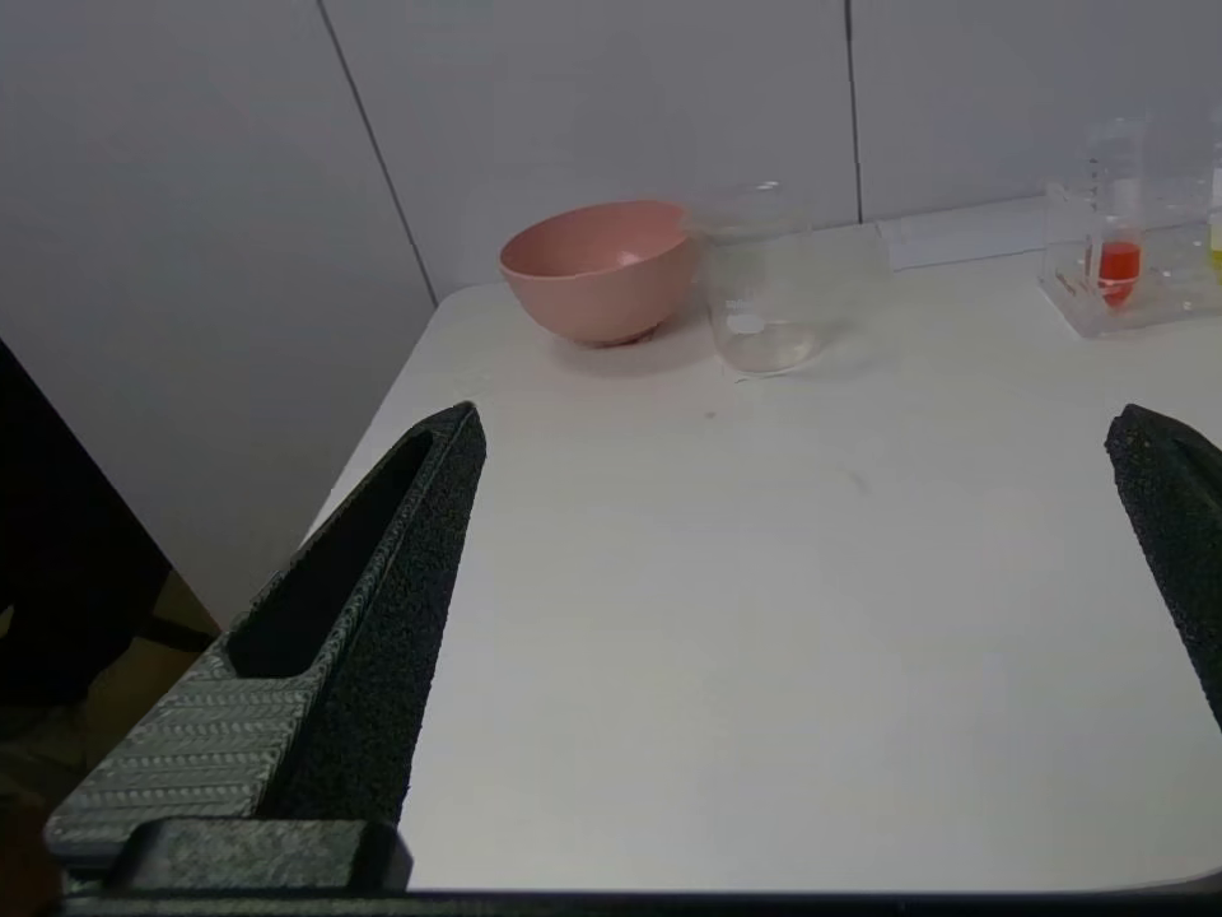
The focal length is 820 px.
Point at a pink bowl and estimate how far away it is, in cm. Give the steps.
Location: (611, 291)
Opposite edges: (521, 302), (692, 244)
Span in the image = √((692 - 521)² + (302 - 244)²) = 181 px
True span ≈ 12.6 cm
Depth = focal length × true span / span in the image = 820 × 12.6 / 181 = 57.1 cm
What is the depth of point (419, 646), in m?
0.095
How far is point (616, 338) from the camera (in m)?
0.594
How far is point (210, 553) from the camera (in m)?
0.954
